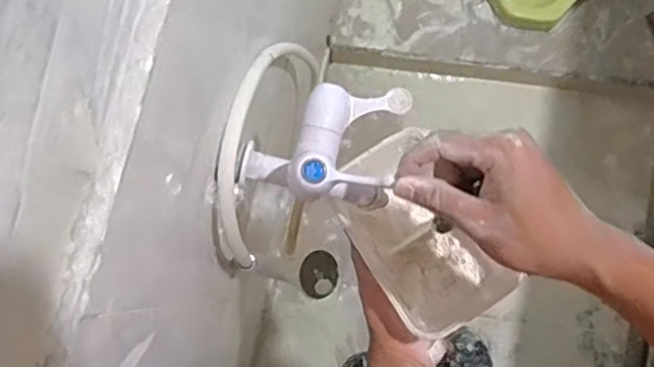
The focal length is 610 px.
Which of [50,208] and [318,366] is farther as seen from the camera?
[318,366]

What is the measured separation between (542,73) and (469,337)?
0.60 meters

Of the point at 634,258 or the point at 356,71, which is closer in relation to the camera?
the point at 634,258

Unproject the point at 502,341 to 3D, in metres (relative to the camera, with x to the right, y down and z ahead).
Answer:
(0.384, 0.346, 1.333)

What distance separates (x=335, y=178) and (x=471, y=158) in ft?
0.32

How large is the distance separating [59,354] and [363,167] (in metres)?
0.34

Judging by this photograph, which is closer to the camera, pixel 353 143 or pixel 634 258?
pixel 634 258

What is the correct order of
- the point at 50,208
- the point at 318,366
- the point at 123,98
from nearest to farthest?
the point at 50,208 → the point at 123,98 → the point at 318,366

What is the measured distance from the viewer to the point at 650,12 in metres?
1.37

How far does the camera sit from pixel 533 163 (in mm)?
385

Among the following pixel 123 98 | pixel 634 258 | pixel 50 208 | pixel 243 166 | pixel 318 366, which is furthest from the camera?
pixel 318 366

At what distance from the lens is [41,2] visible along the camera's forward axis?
0.675 feet

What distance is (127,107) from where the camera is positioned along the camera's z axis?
282 millimetres

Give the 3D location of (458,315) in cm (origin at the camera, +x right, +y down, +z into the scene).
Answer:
(12.5, 12.5, 57.9)

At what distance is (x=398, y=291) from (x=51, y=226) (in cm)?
38.7

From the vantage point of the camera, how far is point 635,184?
1334mm

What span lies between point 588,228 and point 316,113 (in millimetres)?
228

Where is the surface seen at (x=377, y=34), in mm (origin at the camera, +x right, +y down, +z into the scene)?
(113, -331, 1353)

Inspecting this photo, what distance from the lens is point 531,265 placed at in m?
0.39

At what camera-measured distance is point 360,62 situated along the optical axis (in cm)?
137.9

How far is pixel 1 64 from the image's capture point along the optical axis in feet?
0.63

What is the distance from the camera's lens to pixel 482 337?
4.392ft

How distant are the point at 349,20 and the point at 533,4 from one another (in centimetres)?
40.8
